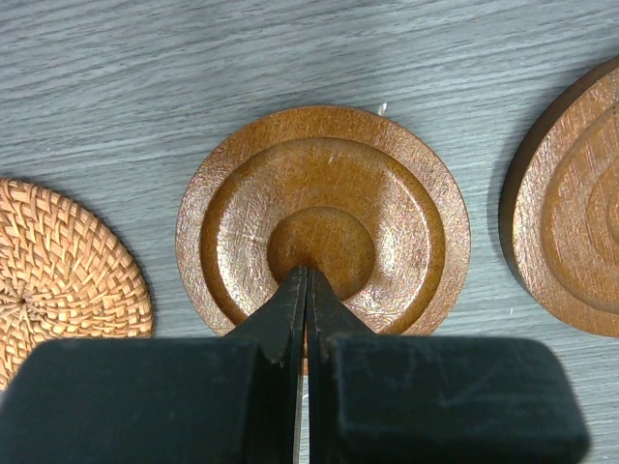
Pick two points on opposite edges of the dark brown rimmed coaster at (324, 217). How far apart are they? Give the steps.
Actual size ≈ 10.3 cm
Opposite edges: (178, 220), (467, 220)
Size in the image = 467 - 178 = 289 px
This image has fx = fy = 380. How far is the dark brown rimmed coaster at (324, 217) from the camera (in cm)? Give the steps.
Depth = focal length × actual size / size in the image = 380 × 10.3 / 289 = 13.5 cm
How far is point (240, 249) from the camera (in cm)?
14.4
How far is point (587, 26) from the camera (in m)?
0.121
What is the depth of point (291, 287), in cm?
11.7
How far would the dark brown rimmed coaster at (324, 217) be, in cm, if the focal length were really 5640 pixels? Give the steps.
Depth = focal length × actual size / size in the image = 5640 × 10.3 / 289 = 201.0 cm
